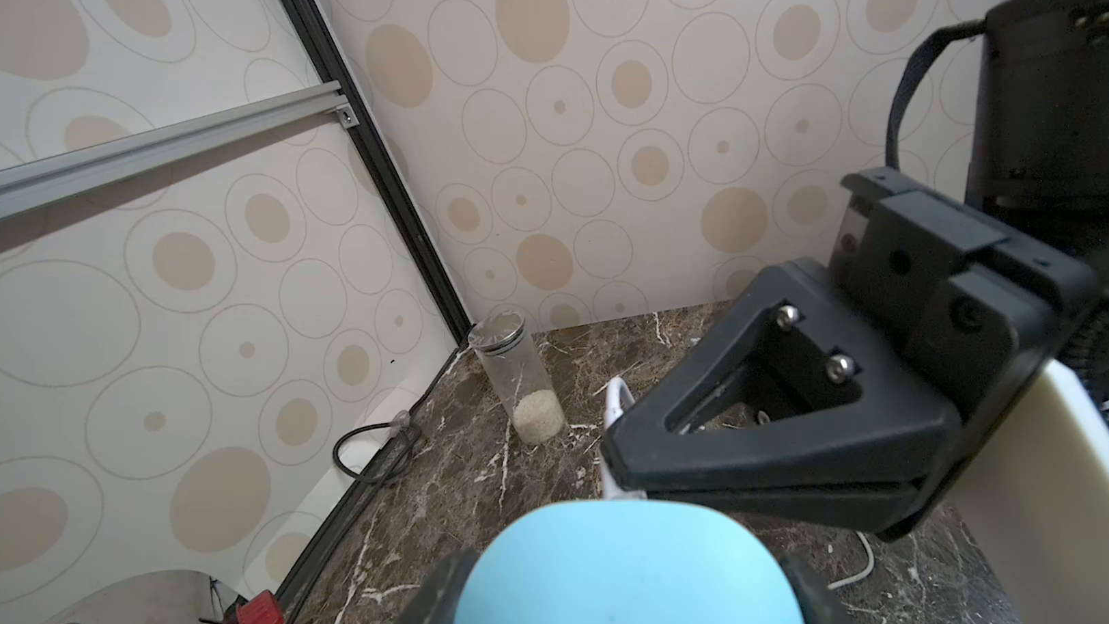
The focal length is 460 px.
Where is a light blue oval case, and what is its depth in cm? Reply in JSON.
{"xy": [629, 612], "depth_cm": 6.7}
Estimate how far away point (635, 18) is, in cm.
62.1
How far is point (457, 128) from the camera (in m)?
0.732
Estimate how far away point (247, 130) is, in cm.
54.9
